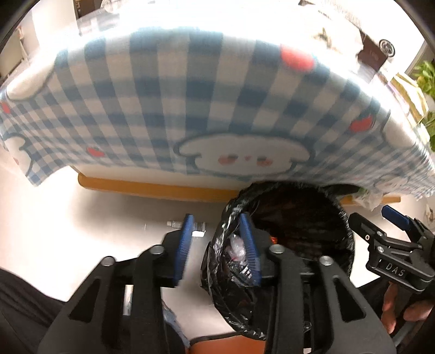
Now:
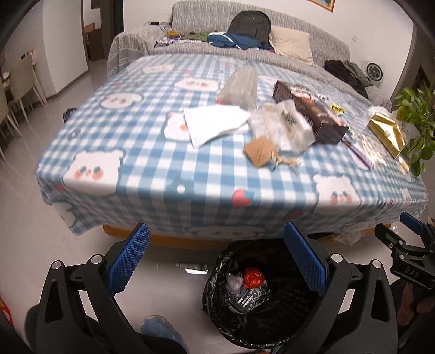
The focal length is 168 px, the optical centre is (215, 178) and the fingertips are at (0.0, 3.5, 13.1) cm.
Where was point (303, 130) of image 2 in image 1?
[349, 31]
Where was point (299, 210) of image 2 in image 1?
[372, 114]
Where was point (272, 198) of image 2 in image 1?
[345, 72]
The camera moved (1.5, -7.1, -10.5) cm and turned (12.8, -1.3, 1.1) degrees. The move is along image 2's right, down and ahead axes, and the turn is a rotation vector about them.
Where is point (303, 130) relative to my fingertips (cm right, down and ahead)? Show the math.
Match in image 1: (349, 31)
Lens distortion: too large to triangulate
Depth by eye ≈ 21.1 cm
Right of the camera ≈ 12.6 cm
Down from the camera ≈ -7.0 cm
From the fingertips = (right, down, depth) - fingertips = (12.6, -7.0, 21.1) - (0.0, 3.5, 13.1) = (12.6, -10.5, 8.0) cm
Would closing now pinch that exact spot? no
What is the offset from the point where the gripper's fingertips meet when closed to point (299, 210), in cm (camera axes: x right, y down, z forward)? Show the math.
Match in image 1: (372, 114)
Lens distortion: too large to triangulate
Depth by eye ≈ 18.6 cm
Right of the camera ≈ 10.3 cm
Down from the camera ≈ 3.8 cm
From the fingertips = (right, down, depth) - fingertips = (10.3, 3.8, 18.6) - (0.0, 3.5, 13.1) = (10.3, 0.3, 5.5) cm
Would closing now pinch that exact spot? no
